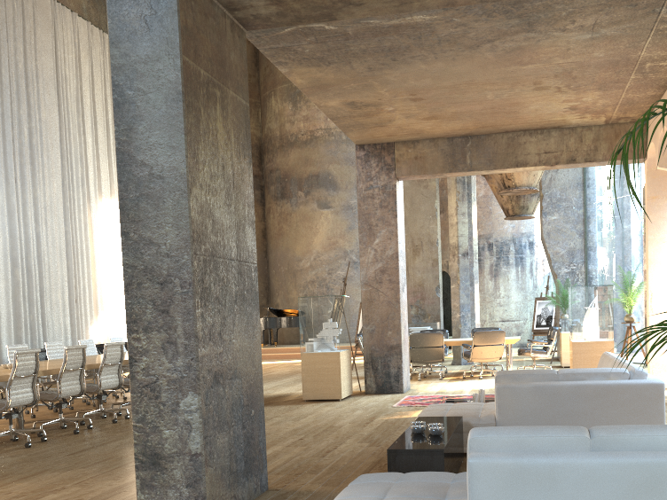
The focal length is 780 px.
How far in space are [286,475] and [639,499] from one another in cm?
347

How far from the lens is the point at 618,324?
41.9 metres

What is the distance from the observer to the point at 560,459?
10.2 feet

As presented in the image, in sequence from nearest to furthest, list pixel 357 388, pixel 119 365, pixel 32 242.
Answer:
1. pixel 119 365
2. pixel 357 388
3. pixel 32 242

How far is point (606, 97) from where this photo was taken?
10.0m

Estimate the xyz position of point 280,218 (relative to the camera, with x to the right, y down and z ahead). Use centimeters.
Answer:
(-179, -103, 2722)

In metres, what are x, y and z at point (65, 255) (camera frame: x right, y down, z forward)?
(-6.14, 0.17, 18.37)

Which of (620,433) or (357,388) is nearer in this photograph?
(620,433)

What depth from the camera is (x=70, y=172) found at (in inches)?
749

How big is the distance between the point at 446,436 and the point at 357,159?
7.54m

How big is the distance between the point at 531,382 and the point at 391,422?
8.92ft

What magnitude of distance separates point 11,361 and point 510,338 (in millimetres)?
8555

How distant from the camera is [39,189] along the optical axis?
17729 mm

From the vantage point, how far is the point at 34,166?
17.6m

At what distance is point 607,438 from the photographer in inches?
125

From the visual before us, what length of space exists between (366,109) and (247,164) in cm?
495

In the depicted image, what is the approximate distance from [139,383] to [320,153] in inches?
877

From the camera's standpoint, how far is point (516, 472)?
124 inches

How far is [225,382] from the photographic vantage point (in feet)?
16.1

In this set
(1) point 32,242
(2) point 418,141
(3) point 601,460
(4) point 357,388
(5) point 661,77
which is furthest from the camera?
(1) point 32,242

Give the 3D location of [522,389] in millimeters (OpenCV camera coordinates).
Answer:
(1570, 1148, 6312)

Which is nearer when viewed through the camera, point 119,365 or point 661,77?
point 661,77

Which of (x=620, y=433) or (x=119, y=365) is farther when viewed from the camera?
(x=119, y=365)
